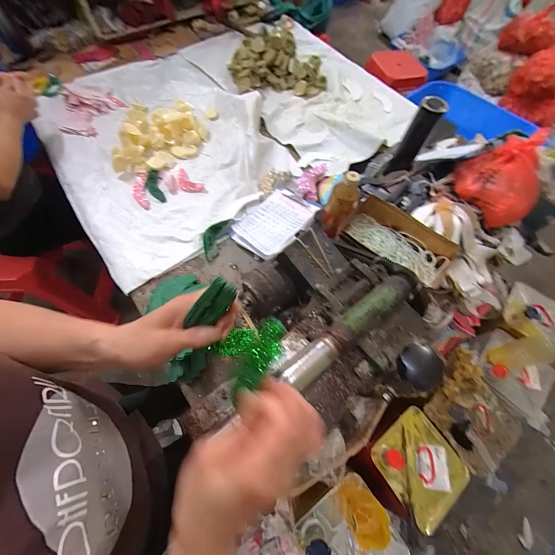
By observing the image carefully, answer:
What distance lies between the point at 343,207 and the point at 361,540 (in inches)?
31.24

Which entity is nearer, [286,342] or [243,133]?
[286,342]

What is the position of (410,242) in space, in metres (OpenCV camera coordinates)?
(0.315, -0.083, 0.592)

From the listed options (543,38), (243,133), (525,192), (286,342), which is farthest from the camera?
(543,38)

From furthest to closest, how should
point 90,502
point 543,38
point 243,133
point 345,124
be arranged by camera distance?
point 543,38
point 345,124
point 243,133
point 90,502

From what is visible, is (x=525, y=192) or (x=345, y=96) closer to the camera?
(x=525, y=192)

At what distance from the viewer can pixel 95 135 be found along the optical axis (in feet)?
2.649

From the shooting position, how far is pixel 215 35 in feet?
3.707

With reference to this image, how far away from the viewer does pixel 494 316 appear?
101.0cm

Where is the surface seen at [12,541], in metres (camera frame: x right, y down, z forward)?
(-0.157, 0.156, 0.148)

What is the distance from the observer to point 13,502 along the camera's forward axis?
0.517 feet

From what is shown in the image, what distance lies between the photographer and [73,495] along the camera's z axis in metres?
0.185

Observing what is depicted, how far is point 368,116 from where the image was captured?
0.926 m

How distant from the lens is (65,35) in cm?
98.5

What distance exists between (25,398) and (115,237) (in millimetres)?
533

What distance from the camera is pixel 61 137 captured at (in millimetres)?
802

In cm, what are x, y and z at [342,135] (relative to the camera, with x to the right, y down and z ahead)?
(22.0, -48.0, 84.8)

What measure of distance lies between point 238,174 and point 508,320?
1195mm

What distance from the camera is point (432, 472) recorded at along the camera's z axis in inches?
29.81

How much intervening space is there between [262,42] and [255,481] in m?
1.306

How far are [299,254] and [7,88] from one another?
906 millimetres

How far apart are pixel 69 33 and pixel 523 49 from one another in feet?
9.091

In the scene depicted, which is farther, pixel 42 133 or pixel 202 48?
pixel 202 48
